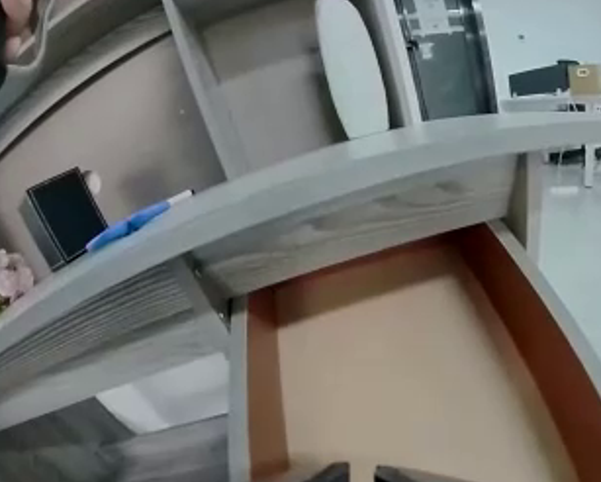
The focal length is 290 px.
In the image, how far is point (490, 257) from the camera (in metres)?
0.177

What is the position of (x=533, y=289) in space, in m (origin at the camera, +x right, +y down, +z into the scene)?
(0.126, 0.020, 0.129)

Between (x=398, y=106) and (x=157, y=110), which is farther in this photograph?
(x=157, y=110)

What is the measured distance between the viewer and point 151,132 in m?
0.536

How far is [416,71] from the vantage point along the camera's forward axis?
2.871 m

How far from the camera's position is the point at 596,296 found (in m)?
0.802

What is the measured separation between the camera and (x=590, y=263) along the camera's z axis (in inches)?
39.08

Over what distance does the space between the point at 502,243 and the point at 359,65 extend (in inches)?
13.09

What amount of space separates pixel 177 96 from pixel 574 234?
74.52 inches

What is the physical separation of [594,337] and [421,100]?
115.83 inches

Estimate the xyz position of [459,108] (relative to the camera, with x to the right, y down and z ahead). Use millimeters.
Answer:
(1609, -1521, 2930)

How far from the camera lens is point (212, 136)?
42.6 centimetres

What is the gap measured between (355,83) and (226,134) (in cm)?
19.6

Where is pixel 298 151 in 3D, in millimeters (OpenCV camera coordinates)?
(-6, -157, 543)

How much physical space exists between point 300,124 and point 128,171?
1.070 feet

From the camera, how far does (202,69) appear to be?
1.413 feet

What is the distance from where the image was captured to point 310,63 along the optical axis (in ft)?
1.632

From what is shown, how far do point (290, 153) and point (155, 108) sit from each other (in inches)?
9.93

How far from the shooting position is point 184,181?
564mm
